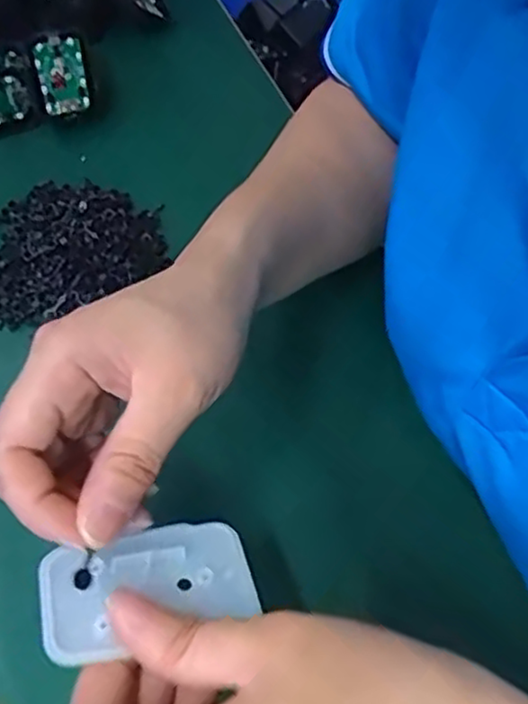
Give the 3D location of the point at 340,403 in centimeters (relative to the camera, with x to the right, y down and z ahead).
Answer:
(3.8, 2.6, 34.8)

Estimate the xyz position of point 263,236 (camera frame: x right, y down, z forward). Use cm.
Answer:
(0.0, -4.7, 28.0)

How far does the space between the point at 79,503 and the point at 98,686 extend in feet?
0.179

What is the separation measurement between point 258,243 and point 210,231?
0.020 metres

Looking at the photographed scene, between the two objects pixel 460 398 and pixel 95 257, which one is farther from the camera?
pixel 95 257

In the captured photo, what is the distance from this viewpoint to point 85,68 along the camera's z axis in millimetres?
468

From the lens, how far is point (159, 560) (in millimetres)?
242

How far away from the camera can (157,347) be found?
0.767ft

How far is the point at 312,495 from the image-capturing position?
331 mm

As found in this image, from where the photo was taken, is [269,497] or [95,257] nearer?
[269,497]

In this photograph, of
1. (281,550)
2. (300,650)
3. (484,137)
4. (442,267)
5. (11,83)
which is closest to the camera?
(300,650)

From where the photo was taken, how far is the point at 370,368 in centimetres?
35.6

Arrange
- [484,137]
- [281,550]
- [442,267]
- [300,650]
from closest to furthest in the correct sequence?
[300,650]
[484,137]
[442,267]
[281,550]

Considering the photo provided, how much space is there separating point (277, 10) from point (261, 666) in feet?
2.661

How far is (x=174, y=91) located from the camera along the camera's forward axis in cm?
53.9

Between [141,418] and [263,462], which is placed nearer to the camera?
[141,418]

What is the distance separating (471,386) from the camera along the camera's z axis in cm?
23.4

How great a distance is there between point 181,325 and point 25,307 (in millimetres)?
176

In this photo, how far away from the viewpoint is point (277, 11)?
32.71 inches

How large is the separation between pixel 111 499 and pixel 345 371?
16.1 centimetres

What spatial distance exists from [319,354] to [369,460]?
58 millimetres

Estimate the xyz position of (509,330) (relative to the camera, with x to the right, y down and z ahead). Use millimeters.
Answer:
(77, -7, 220)

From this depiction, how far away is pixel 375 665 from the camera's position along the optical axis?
18.0 centimetres
